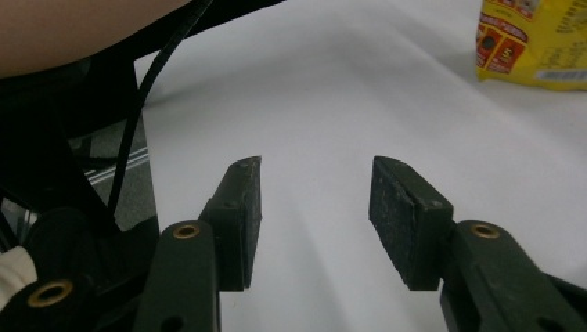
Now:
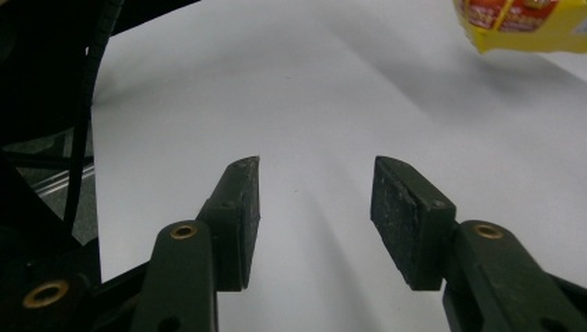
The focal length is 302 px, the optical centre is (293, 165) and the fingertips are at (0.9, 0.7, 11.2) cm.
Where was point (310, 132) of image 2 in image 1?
[320, 135]
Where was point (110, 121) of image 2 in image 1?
[157, 120]
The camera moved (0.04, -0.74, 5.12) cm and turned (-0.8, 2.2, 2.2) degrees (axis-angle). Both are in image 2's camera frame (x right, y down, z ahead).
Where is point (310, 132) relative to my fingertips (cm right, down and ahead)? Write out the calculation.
Same point in image 1: (320, 135)
Lens distortion: small
Corrected for the turn = (320, 135) rotated by (0.8, -2.2, -2.2) degrees = (307, 130)
Shift in x = 307 - 310 = -3 px, too small to triangulate
Depth ~ 20.2 cm
Right of the camera = (x - centre x) * depth / focal length = (310 - 293) * 20.2 / 302 = 1.1 cm
Down from the camera = (y - centre y) * depth / focal length = (132 - 165) * 20.2 / 302 = -2.2 cm
From the fingertips = (right, down, depth) - fingertips = (1.1, -2.2, 20.2) - (0.9, 0.7, 11.2) = (0.2, -2.9, 9.0) cm
Would closing now pinch that exact spot? no
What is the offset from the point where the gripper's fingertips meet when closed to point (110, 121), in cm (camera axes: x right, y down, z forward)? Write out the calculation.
Same point in image 1: (157, 120)
Lens distortion: small
Corrected for the turn = (157, 120) rotated by (0.8, -2.2, -2.2) degrees = (141, 120)
Shift in x = 141 - 110 = 31 px
Pixels from centre = 141 - 293 = -152 px
Depth = (focal length * move right - pixels from centre * move ahead) / shift = (302 * 0.04 - (-152) * 5.12) / 31 = (12.08 - (-778.24)) / 31 = 790.32 / 31 = 25.5 cm
Right of the camera ~ -15.6 cm
Down from the camera ~ -3.8 cm
From the fingertips = (right, down, depth) - fingertips = (-15.6, -3.8, 25.5) - (0.9, 0.7, 11.2) = (-16.5, -4.5, 14.3) cm
Would closing now pinch that exact spot? no
